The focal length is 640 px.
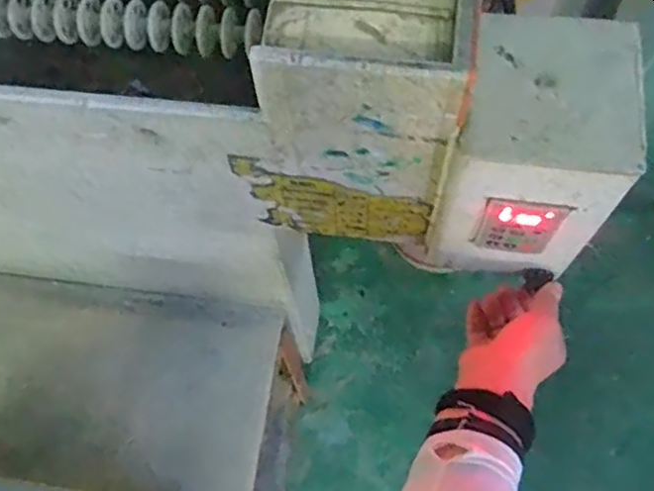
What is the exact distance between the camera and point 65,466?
0.85 meters

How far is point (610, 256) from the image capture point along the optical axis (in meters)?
1.67

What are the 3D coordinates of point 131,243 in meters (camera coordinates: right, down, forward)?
(-0.241, -0.003, 0.794)

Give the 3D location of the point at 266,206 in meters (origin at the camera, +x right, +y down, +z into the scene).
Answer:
(-0.058, -0.037, 0.610)

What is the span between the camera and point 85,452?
86.3 centimetres

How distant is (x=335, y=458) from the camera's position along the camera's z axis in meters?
1.35

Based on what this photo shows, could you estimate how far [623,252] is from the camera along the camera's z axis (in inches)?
65.17

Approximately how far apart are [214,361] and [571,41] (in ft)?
2.05

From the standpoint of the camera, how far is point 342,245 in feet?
5.03

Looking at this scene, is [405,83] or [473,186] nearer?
[405,83]

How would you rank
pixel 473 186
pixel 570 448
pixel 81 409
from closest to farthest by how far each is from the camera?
pixel 473 186, pixel 81 409, pixel 570 448

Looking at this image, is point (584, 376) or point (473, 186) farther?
point (584, 376)

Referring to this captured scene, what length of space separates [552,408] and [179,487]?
1.07 meters

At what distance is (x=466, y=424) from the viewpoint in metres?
0.46

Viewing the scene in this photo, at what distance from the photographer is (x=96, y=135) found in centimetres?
53.9

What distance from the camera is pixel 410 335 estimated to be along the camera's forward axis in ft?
4.71

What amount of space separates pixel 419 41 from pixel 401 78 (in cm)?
3.6

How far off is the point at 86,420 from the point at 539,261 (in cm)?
64.1

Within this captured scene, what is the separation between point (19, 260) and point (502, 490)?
72.9 centimetres

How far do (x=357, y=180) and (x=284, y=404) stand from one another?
0.80 metres

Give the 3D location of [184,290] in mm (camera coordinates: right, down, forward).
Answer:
(-204, 65, 922)

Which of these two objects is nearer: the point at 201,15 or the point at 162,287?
the point at 201,15

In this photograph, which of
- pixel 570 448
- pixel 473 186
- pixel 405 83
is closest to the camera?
pixel 405 83
